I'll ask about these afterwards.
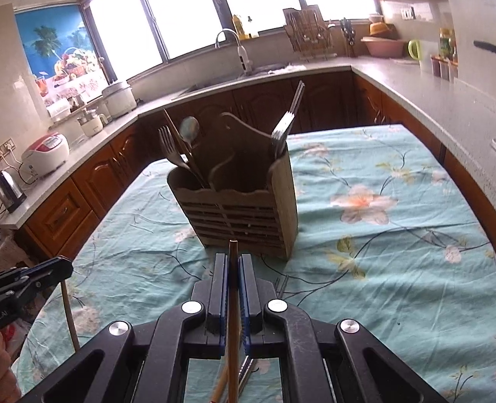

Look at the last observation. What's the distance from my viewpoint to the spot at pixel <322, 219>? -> Roughly 0.339 metres
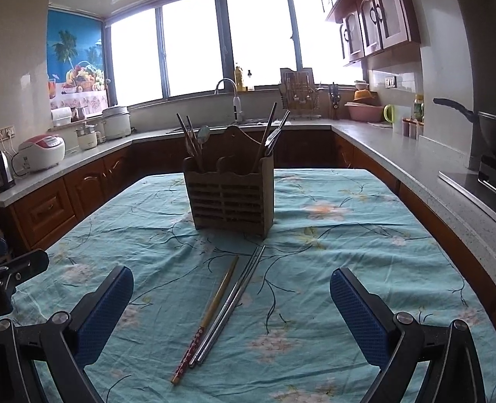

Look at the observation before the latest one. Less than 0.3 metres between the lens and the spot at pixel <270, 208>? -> Yep
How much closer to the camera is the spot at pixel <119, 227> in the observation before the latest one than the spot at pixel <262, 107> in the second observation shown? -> 1.433 metres
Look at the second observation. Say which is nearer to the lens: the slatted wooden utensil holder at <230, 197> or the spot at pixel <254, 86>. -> The slatted wooden utensil holder at <230, 197>
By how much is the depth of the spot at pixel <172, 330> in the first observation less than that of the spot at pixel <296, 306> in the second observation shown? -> 0.193 metres
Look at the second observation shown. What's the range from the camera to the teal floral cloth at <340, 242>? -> Roughly 0.359 metres
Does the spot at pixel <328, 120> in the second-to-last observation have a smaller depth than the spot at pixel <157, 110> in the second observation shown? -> Yep
